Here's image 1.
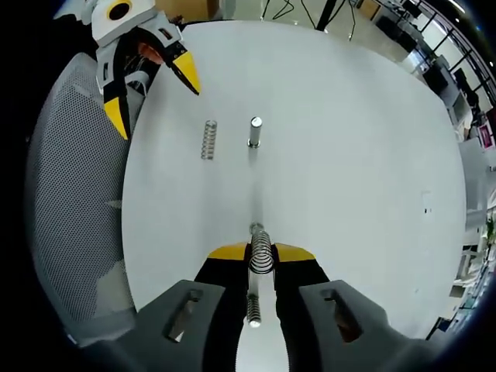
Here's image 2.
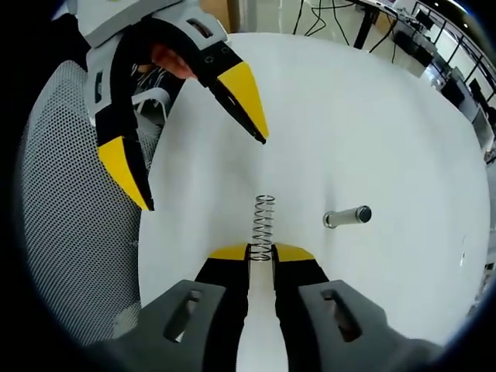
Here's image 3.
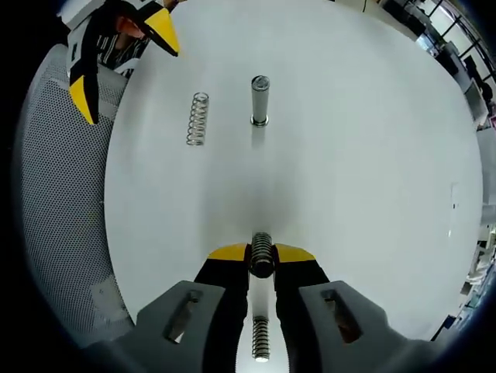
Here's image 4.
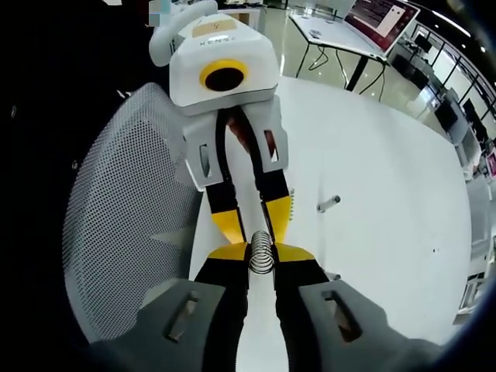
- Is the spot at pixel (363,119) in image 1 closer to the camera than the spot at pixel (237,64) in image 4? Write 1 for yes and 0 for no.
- 0
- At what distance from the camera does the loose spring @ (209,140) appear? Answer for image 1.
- 216 mm
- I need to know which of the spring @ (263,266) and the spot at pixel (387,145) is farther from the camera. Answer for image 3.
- the spot at pixel (387,145)
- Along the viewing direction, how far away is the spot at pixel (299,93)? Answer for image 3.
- 158 mm
